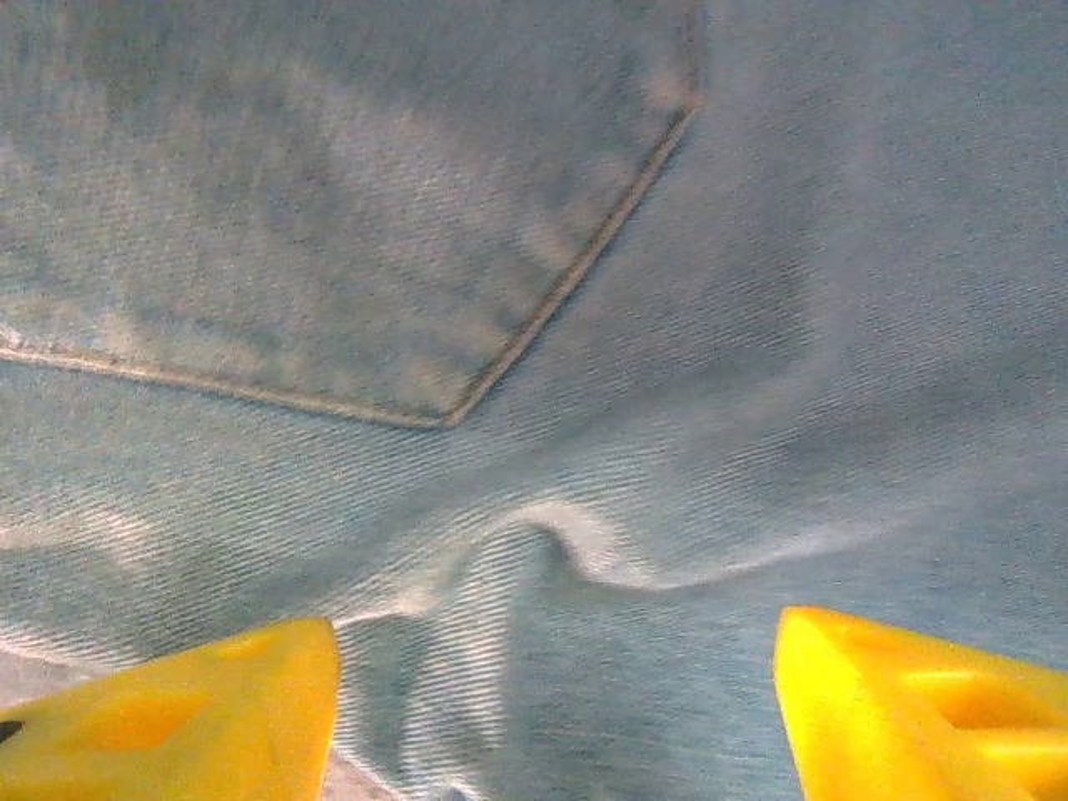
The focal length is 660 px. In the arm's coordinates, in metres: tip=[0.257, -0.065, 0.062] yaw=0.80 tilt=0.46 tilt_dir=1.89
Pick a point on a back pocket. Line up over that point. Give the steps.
Back pocket: at (334, 217)
Going straight down, the gripper lands at: (500, 555)
Offset right in the image ≈ -0.033 m
Offset up in the image ≈ 0.070 m
Image right, in the arm's axes = (cos(yaw), sin(yaw)) = (cos(0.80), sin(0.80)) = (0.697, 0.717)
Image up, in the arm's axes = (-sin(yaw), cos(yaw)) = (-0.717, 0.697)
Move = offset right × image right + offset up × image up = -0.033 × (0.697, 0.717) + 0.070 × (-0.717, 0.697) = (-0.073, 0.025) m
Goal = tip + move = (0.257, -0.065) + (-0.073, 0.025) = (0.184, -0.040) m
Length of the move = √((-0.073)² + 0.025²) = 0.077 m
Lined up before moving (within 0.02 m)? 0.077 ≥ 0.02, so no
